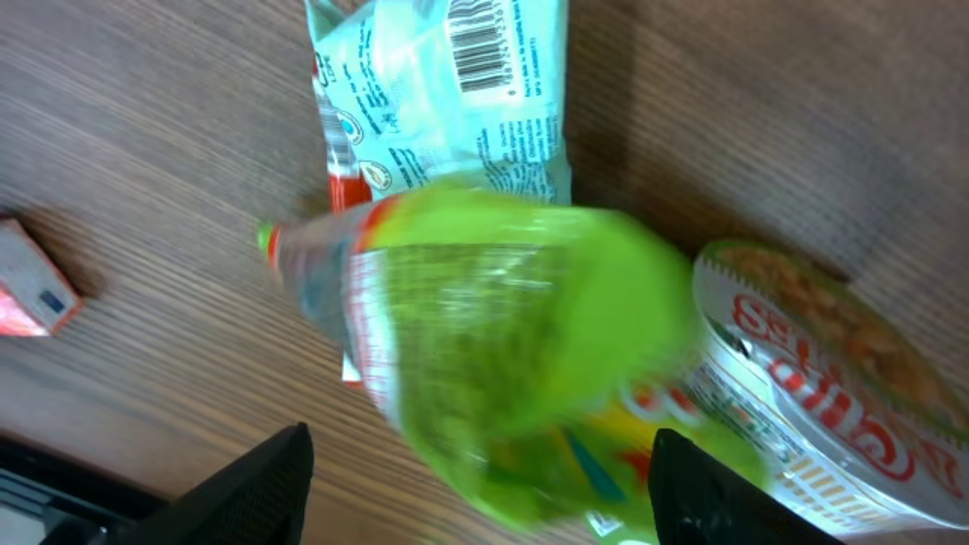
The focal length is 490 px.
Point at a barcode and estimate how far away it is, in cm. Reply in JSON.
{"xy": [492, 70], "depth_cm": 12.4}
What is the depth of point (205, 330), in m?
0.253
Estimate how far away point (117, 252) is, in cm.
23.4
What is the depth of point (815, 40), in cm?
14.6
